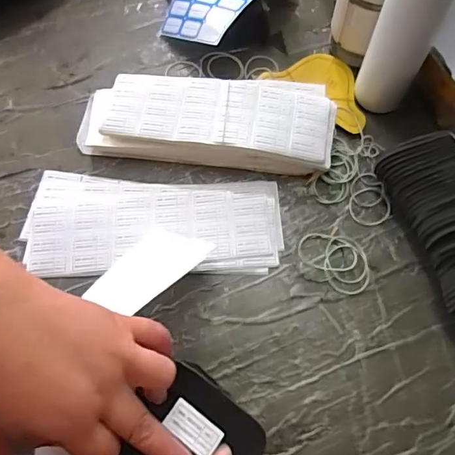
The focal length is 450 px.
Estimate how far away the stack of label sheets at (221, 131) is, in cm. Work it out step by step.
Endpoints: (87, 106), (334, 134)
Real size: about 29.3 cm
Apparent size = sqrt((334 - 87)^2 + (134 - 106)^2) = 249 px
Depth = focal length * real size / apparent size = 450 * 29.3 / 249 = 53.0 cm
